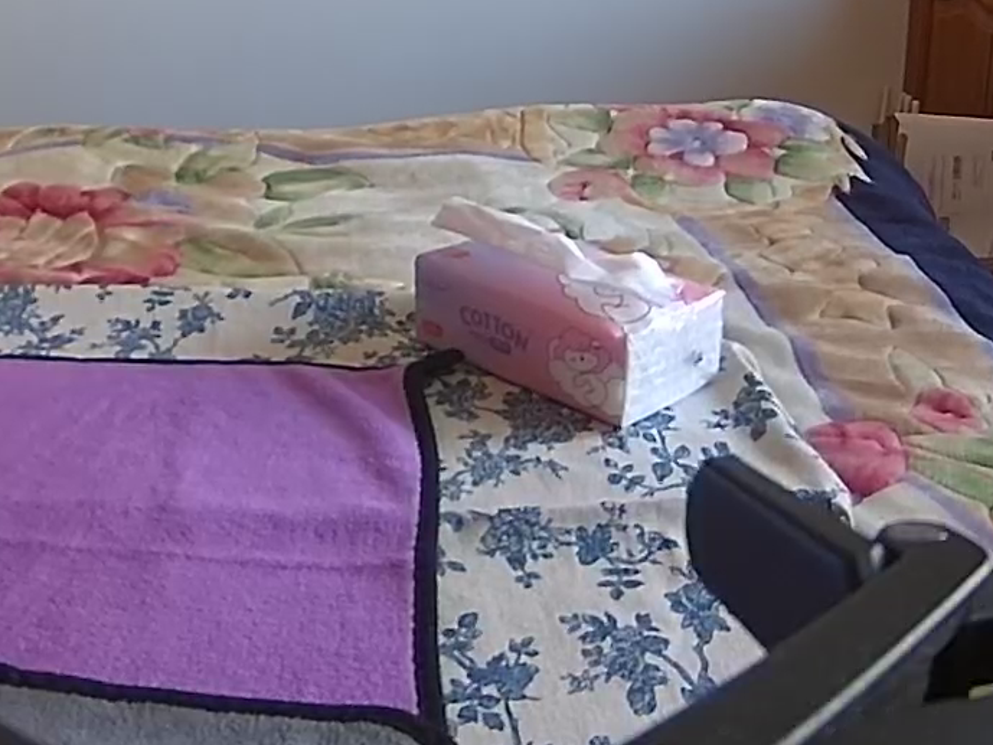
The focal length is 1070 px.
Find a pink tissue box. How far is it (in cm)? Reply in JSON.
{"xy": [619, 355], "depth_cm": 51.8}
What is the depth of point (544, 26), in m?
1.86
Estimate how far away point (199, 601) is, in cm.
39.2
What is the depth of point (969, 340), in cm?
65.4
